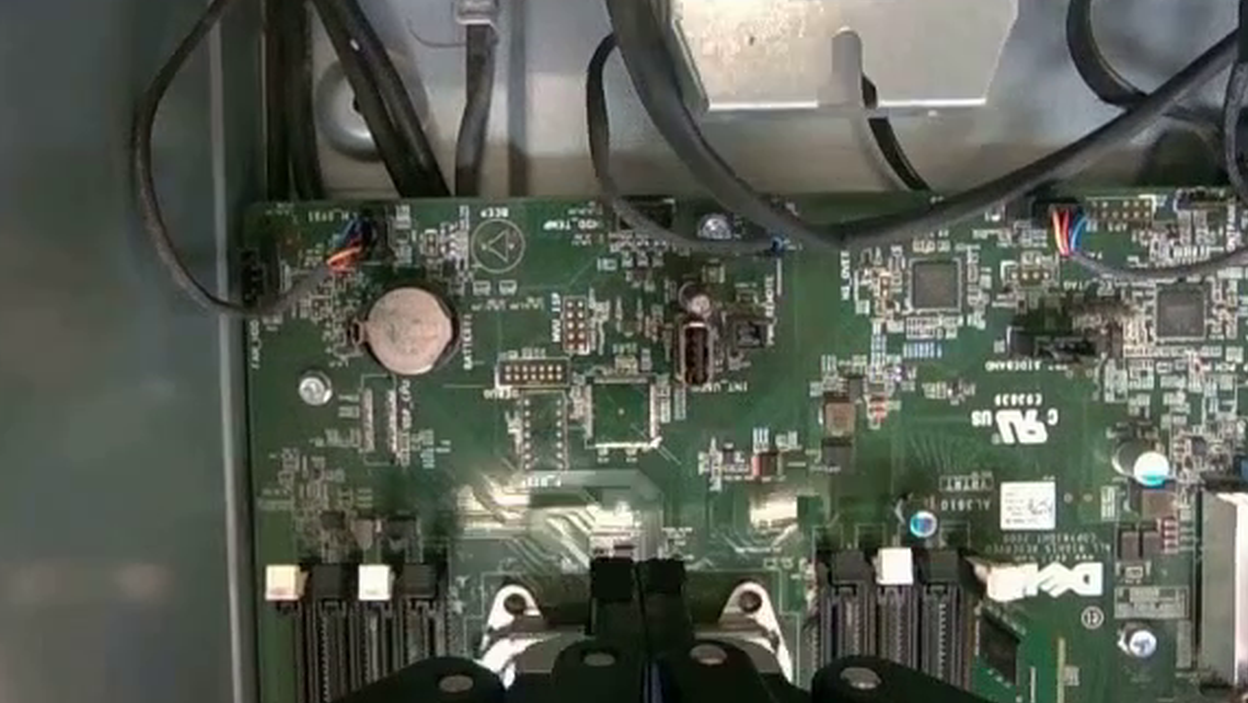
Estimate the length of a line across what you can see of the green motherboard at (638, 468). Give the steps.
True span: about 22.7 cm
Edges: (250, 454), (1206, 490)
Span in pixels = sqrt((1206 - 250)^2 + (490 - 454)^2) = 957 px
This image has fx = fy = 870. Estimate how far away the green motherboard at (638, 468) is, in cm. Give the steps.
Distance from the camera = focal length * true span / span in pixels = 870 * 22.7 / 957 = 20.6 cm
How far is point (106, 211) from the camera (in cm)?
15.2
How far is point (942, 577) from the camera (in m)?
0.187
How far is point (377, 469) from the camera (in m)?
0.206
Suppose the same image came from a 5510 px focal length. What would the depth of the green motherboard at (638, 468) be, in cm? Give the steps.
Distance from the camera = focal length * true span / span in pixels = 5510 * 22.7 / 957 = 130.7 cm
